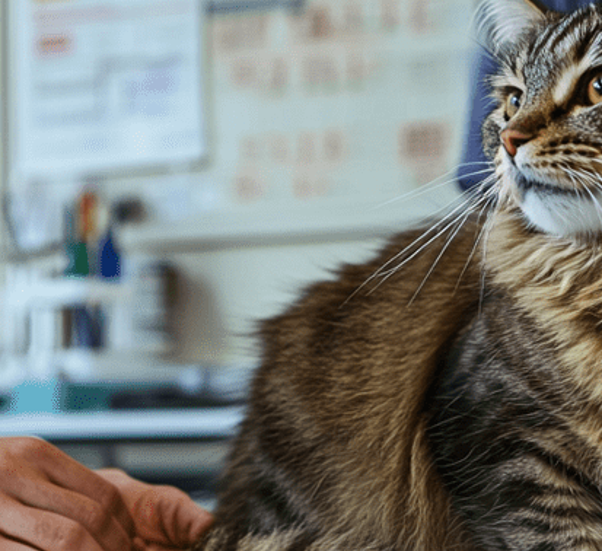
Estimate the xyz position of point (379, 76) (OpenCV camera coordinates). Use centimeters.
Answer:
(22, -56, 361)

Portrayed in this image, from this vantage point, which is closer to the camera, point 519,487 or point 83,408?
point 519,487

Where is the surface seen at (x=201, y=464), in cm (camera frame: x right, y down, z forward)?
(-21, 40, 284)

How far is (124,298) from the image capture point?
3818 mm

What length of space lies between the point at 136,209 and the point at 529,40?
2.97m

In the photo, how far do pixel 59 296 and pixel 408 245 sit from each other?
2.63 metres

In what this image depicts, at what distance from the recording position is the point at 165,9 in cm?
391

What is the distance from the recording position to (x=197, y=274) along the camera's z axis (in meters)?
3.84

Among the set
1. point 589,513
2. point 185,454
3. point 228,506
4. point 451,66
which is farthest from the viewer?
point 451,66

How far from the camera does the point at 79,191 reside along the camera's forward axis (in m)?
4.04

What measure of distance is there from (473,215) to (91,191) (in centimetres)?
298

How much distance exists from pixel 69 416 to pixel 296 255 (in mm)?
949

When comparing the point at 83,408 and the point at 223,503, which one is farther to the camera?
the point at 83,408

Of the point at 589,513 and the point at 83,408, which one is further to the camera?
the point at 83,408

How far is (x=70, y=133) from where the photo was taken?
4057mm

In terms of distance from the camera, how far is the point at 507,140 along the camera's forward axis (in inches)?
35.7

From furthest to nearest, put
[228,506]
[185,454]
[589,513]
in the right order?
[185,454], [228,506], [589,513]

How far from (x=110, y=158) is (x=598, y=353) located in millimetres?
3232

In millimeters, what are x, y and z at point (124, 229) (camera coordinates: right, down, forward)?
(-533, -140, 3935)

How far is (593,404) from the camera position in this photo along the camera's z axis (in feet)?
2.84

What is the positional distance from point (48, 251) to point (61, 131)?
383 mm

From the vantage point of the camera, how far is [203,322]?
3837mm

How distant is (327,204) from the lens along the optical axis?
3667 mm
